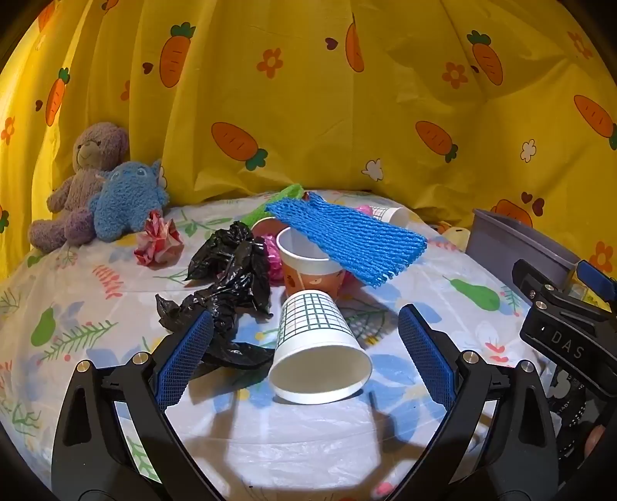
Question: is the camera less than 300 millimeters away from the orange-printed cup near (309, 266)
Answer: Yes.

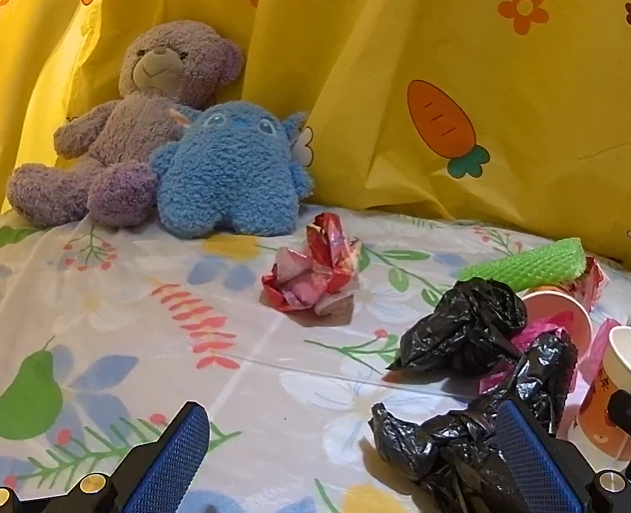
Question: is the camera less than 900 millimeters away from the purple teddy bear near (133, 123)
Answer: Yes.

